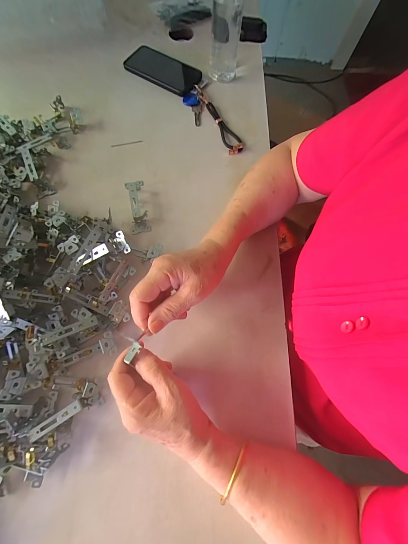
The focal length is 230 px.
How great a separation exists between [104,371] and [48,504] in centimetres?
16.0

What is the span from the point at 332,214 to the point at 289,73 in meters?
2.250

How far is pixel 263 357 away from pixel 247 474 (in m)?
0.140

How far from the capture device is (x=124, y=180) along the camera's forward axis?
429mm

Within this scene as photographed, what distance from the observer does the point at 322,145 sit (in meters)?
0.289

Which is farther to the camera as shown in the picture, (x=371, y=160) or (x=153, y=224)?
(x=153, y=224)

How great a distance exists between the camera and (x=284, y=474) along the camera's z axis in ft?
0.851

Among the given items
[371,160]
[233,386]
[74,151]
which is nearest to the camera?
[371,160]

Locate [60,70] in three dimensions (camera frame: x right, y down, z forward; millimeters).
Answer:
(-304, -428, 490)

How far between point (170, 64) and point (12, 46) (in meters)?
0.317

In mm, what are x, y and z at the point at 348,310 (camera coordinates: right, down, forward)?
(144, 39, 231)

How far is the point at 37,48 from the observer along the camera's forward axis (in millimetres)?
483

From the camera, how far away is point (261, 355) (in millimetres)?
348

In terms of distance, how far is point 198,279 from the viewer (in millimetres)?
264

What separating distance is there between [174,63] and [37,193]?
1.338 feet

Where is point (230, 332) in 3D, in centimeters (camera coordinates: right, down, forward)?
(4.1, 9.1, 35.1)

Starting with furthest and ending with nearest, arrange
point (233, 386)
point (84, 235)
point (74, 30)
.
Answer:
point (74, 30) > point (84, 235) > point (233, 386)

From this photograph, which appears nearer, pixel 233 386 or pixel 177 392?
pixel 177 392

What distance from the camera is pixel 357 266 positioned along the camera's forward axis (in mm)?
226

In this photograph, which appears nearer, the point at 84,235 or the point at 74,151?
the point at 84,235

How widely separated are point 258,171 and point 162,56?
40.8 centimetres

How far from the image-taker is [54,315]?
32.7cm

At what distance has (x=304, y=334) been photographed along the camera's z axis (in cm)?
27.0
